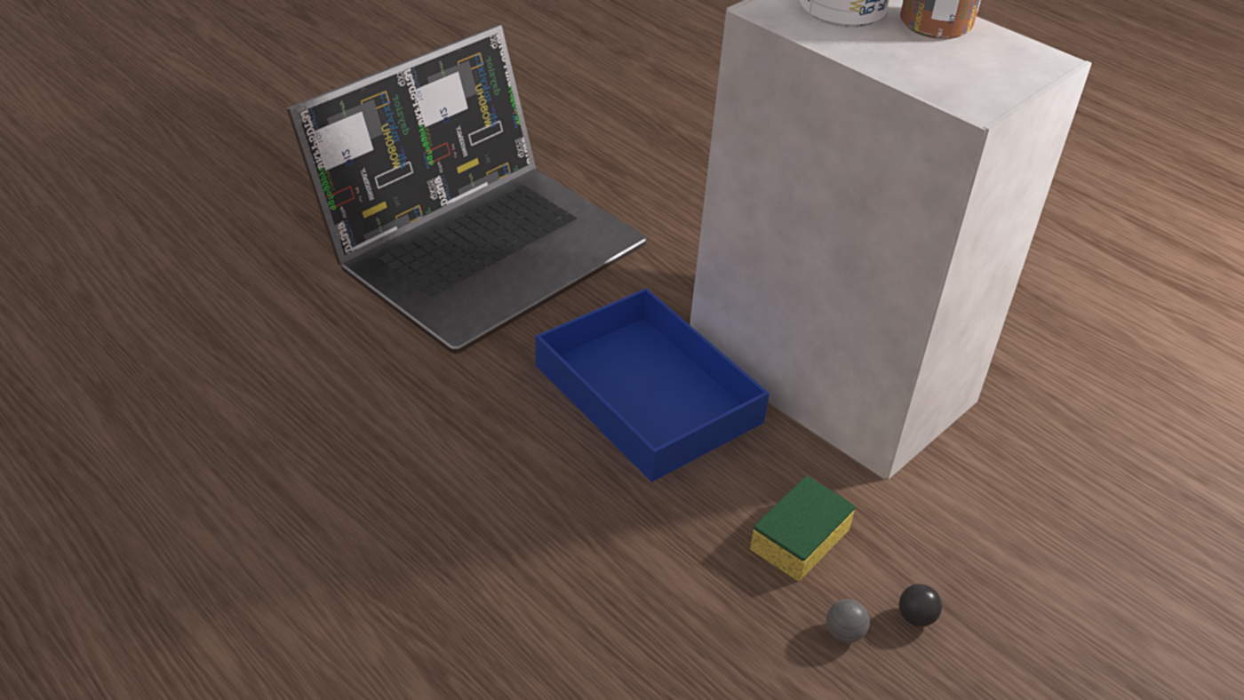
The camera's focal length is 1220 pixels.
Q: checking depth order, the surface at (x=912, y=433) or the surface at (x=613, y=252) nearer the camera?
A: surface at (x=912, y=433)
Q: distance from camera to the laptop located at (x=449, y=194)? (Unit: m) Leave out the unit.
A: 1.72
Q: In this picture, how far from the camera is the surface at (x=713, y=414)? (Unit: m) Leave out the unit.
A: 1.46
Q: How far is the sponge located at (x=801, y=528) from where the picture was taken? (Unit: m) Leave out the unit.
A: 1.28
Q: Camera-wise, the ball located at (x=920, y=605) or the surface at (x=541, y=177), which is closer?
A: ball located at (x=920, y=605)
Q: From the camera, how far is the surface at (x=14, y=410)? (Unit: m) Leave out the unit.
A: 1.41
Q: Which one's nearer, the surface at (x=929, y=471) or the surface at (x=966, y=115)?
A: surface at (x=966, y=115)
